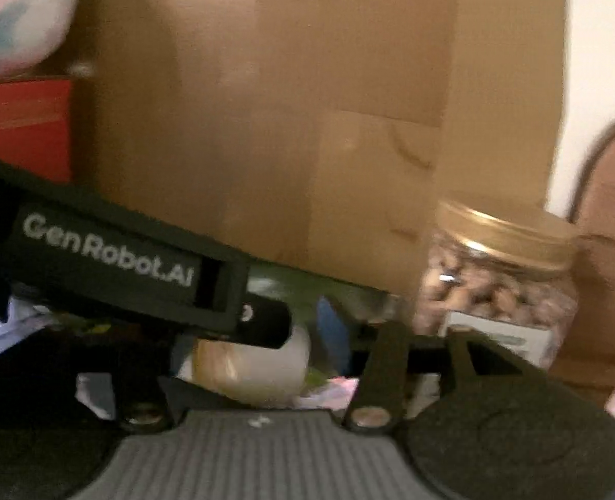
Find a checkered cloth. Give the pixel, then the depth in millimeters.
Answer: No checkered cloth visible
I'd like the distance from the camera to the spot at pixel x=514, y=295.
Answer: 181 mm
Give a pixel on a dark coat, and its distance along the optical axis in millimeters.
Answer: Dark coat not visible
